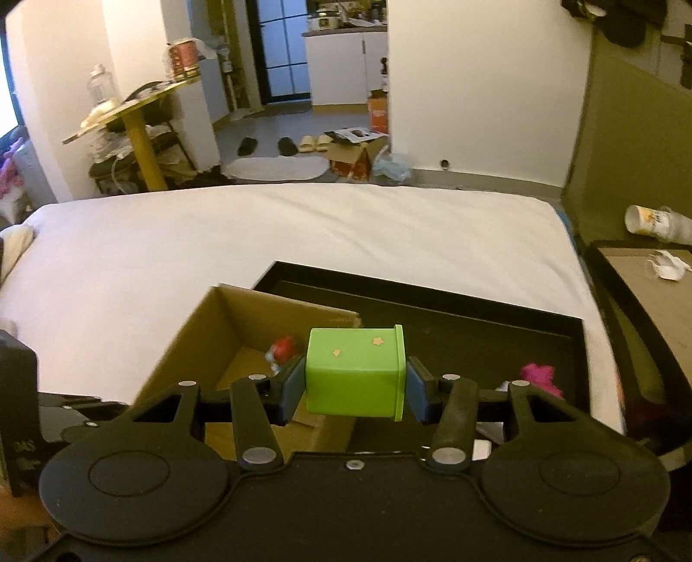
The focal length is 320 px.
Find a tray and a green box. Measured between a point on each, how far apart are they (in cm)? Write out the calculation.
Tray: pixel (475, 311), depth ≈ 37.0 cm
Green box: pixel (354, 372), depth ≈ 12.3 cm
Difference across the image ≈ 14.5 cm
Depth difference = 37.0 - 12.3 = 24.7 cm
Total distance = √(difference across the image² + depth difference²) = √(14.5² + 24.7²) = 28.6 cm
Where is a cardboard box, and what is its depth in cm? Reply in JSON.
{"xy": [194, 337], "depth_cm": 28.2}
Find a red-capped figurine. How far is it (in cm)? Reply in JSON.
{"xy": [281, 350], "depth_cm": 29.5}
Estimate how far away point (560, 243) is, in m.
0.450
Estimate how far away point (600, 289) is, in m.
0.433
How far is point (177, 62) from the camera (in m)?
0.780
